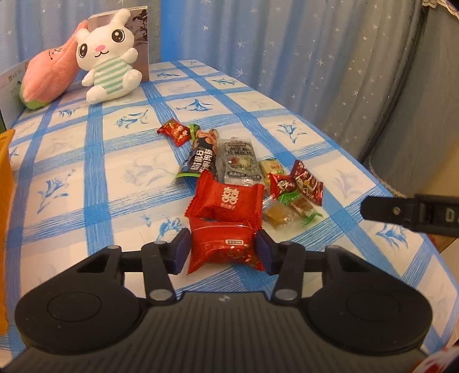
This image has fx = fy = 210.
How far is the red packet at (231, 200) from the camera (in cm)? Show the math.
Actual size ≈ 6.2 cm
Opposite edges: (195, 193), (261, 206)
Apparent size = sqrt((261 - 195)^2 + (206 - 193)^2) = 67 px
Depth = focal length * actual size / apparent size = 210 * 6.2 / 67 = 19.4 cm
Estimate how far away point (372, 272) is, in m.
0.062
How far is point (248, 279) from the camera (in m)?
0.159
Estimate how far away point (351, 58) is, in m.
0.747
